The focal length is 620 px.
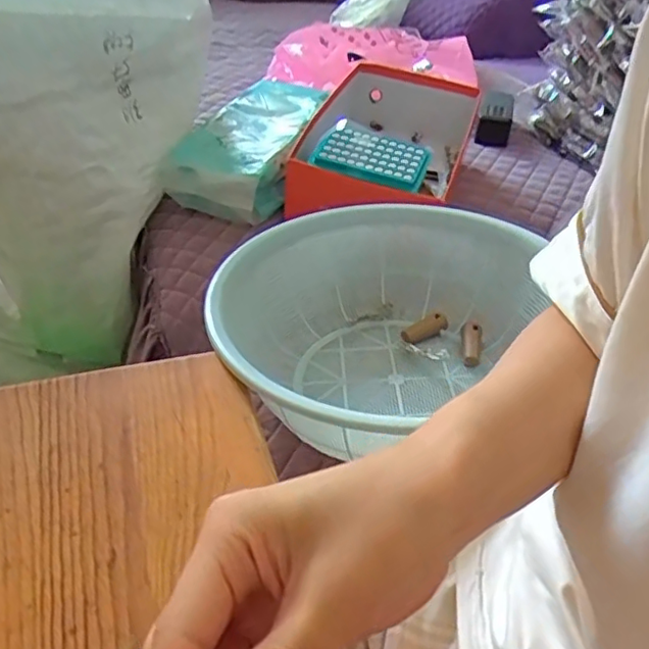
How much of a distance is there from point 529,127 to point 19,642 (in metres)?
0.98

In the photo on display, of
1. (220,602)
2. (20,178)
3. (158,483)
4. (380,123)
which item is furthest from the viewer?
(380,123)

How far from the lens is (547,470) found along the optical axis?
0.27 m

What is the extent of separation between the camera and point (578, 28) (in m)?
0.84

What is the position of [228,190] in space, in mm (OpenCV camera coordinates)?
(-113, -158, 729)

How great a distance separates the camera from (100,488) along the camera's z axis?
37.6 cm

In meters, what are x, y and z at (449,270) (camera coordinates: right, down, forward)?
(0.134, -0.057, 0.663)

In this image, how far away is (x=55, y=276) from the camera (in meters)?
0.73

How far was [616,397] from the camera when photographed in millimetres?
256

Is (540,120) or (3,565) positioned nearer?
(3,565)

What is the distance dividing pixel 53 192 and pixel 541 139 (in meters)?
0.74

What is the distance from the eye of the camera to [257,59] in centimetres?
122.5

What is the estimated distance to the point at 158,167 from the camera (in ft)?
2.46

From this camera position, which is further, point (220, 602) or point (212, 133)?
point (212, 133)

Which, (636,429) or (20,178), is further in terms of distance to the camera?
(20,178)

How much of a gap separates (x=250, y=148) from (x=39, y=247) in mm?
272

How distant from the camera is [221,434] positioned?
0.42 m

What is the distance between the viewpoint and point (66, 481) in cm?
38.1

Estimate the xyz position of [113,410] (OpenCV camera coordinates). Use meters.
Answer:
(-0.145, 0.059, 0.426)

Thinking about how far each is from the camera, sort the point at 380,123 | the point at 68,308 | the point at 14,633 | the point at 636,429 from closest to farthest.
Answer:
1. the point at 636,429
2. the point at 14,633
3. the point at 68,308
4. the point at 380,123

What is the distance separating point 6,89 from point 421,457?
1.831 feet

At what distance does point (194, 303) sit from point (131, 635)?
1.410 ft

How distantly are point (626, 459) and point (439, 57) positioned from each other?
1036 millimetres
